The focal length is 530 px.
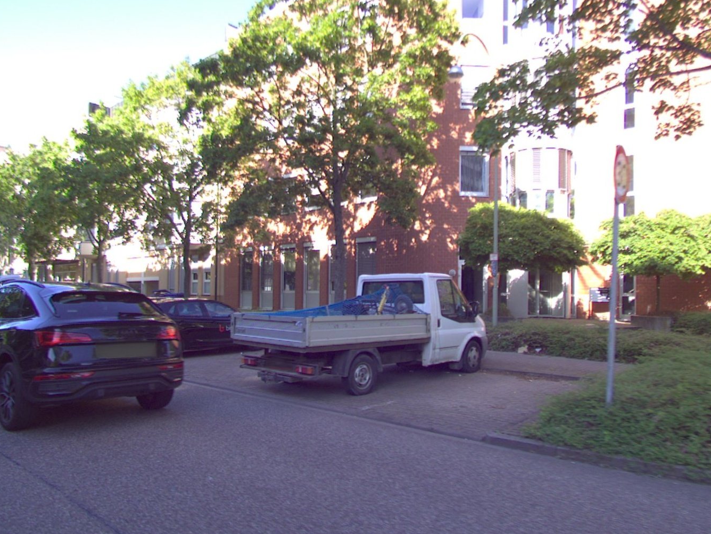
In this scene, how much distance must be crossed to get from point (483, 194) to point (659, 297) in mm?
7767

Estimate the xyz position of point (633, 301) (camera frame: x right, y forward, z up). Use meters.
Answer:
(11.93, 22.60, -1.45)

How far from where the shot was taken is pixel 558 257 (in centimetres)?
1606

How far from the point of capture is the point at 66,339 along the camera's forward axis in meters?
5.10

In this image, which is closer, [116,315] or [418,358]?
[116,315]

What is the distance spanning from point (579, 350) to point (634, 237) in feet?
23.6

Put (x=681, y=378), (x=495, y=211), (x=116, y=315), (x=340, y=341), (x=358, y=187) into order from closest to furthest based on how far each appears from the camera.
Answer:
1. (x=116, y=315)
2. (x=681, y=378)
3. (x=340, y=341)
4. (x=495, y=211)
5. (x=358, y=187)

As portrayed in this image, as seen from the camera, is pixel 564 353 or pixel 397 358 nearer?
pixel 397 358

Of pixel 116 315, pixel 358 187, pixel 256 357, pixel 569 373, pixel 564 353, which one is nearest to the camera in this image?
pixel 116 315

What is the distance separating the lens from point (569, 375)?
9.40 m

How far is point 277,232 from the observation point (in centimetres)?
2762

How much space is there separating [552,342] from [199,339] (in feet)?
30.7

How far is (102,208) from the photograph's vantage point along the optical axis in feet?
77.7

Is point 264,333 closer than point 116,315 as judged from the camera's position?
No

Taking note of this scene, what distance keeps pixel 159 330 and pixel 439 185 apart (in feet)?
57.8

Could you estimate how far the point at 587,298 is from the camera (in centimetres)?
2172

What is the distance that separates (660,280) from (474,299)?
13880 millimetres

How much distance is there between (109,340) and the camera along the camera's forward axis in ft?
16.7

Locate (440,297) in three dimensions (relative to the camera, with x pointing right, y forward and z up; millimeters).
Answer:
(1544, 9640, -547)

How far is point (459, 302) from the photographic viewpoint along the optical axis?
1028 cm

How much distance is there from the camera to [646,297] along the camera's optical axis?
20687mm

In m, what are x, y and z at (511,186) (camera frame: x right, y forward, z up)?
(6.41, 21.84, 3.19)

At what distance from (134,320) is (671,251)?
16548 millimetres
